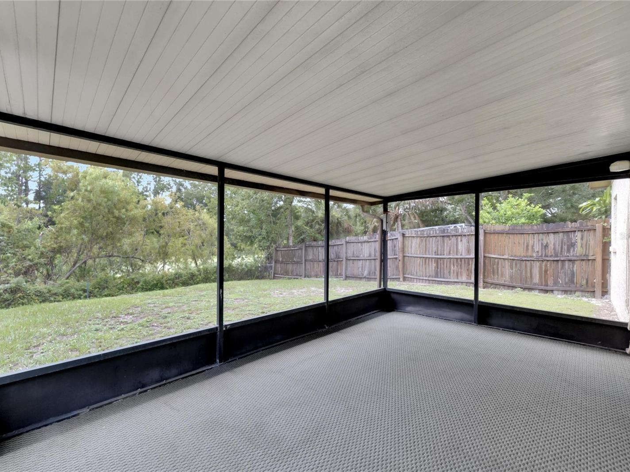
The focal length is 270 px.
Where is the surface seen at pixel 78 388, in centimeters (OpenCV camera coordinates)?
(-180, 116, 198)

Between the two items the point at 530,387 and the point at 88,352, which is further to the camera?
the point at 88,352

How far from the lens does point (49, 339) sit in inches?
128

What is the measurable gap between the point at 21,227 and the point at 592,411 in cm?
583

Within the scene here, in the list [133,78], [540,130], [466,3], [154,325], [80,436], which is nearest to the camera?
[466,3]

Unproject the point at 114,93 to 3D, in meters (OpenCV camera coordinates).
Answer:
(-1.20, -0.86, 1.57)

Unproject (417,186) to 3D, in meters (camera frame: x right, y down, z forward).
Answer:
(1.68, -0.82, 4.52)

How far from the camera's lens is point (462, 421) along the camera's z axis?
1964mm

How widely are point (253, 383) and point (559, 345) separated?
3.83 meters

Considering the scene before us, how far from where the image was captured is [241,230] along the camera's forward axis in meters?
7.05

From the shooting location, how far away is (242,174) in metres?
3.43

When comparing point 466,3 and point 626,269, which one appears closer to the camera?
point 466,3

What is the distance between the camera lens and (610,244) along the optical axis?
15.0ft

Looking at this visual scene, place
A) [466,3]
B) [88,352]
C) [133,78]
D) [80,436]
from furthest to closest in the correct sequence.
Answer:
[88,352] → [80,436] → [133,78] → [466,3]

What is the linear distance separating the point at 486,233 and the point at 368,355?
14.4ft

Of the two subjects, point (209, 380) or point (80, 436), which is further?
point (209, 380)

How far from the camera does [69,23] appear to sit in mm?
1024

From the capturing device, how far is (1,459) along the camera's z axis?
1.51 m

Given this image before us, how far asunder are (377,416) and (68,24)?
9.13 feet

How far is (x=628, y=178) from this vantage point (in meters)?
3.24

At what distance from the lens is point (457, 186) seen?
4525 millimetres

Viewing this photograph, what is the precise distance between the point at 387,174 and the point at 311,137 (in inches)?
65.7

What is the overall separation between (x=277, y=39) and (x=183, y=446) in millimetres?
2328
